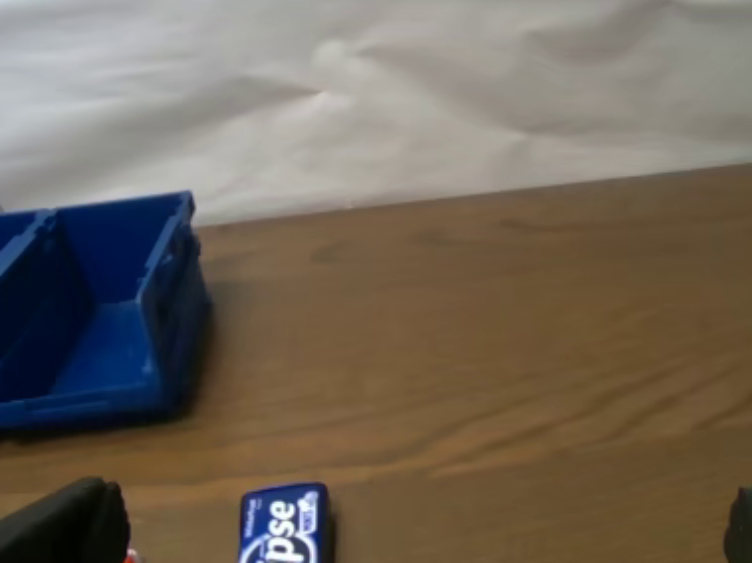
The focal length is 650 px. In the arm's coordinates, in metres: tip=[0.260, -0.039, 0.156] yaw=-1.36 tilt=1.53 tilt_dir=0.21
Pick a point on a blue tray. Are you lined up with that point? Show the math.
Blue tray: at (10, 320)
Spot straight below the gripper: below the picture
Gap right in the picture: about -0.256 m
Gap up in the picture: about 0.235 m
Picture right, in the arm's axes = (cos(yaw), sin(yaw)) = (cos(-1.36), sin(-1.36)) = (0.209, -0.978)
Picture up, in the arm's axes = (-sin(yaw), cos(yaw)) = (0.978, 0.209)
Move = gap right * picture right + gap up * picture up = -0.256 * (0.209, -0.978) + 0.235 * (0.978, 0.209) = (0.176, 0.299) m
Target = tip + move = (0.260, -0.039) + (0.176, 0.299) = (0.436, 0.260) m
Length of the move = sqrt(0.176^2 + 0.299^2) = 0.347 m
Lined up (within 0.02 m)? 0.347 >= 0.02, so no
